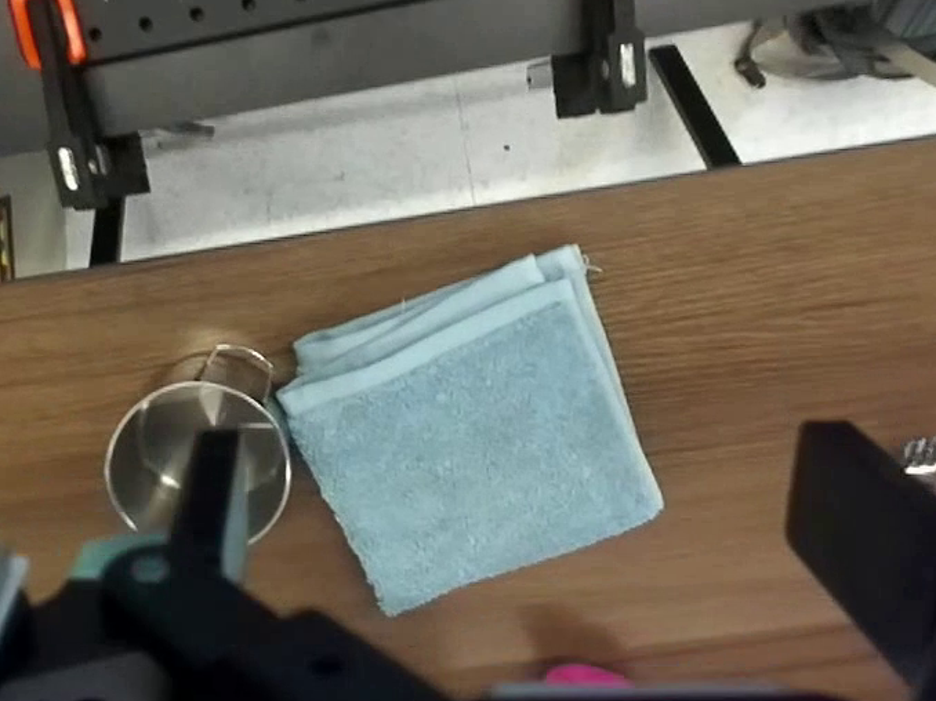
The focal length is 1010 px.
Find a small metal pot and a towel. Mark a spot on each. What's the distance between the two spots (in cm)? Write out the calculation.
Small metal pot: pixel (153, 449), depth ~ 59.1 cm
Towel: pixel (479, 445), depth ~ 57.3 cm
Difference in the image plane ~ 18.8 cm
Depth difference = 59.1 - 57.3 = 1.8 cm
Total distance = sqrt(difference in the image plane**2 + depth difference**2) = sqrt(18.8**2 + 1.8**2) = 18.9 cm
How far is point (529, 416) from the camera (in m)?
0.57
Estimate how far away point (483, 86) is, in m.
1.28
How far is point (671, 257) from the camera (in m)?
0.56
